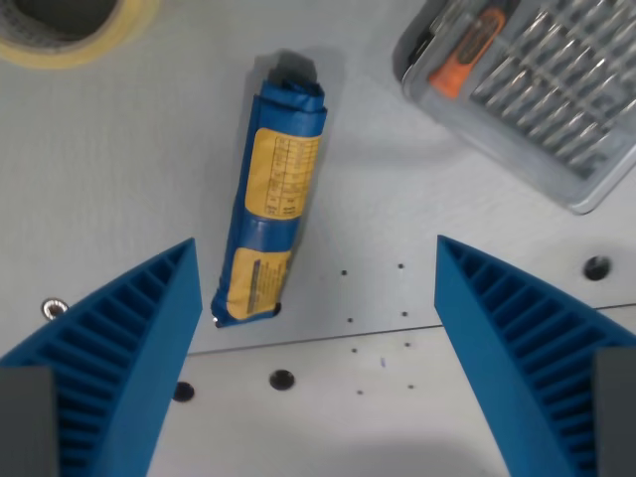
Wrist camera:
The picture puts the point at 0,407 at a depth of 8.9 centimeters.
Of the point at 345,338 and the point at 533,323, nearest the camera position is the point at 533,323.
Of the point at 52,307 and the point at 441,53, the one nearer the lens is the point at 441,53.
Measured from the camera, the point at 336,34 is 31.6 centimeters away.
